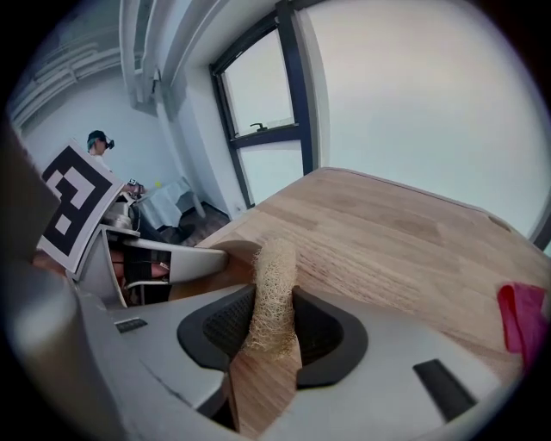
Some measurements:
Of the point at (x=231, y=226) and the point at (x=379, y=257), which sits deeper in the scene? The point at (x=231, y=226)
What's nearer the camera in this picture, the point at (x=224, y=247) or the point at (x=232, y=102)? The point at (x=224, y=247)
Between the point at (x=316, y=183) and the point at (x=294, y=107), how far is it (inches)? ~23in
